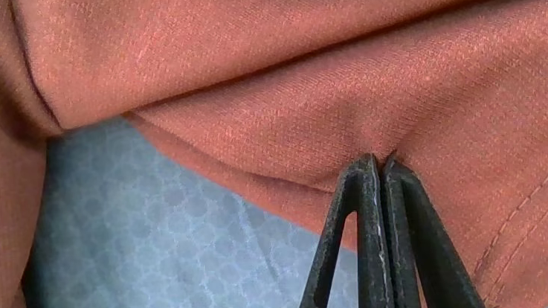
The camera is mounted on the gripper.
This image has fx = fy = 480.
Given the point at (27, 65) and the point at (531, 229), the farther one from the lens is the point at (27, 65).
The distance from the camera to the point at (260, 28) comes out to 0.130 m.
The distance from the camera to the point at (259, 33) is 0.130 m.
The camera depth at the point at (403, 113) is 0.125 m.
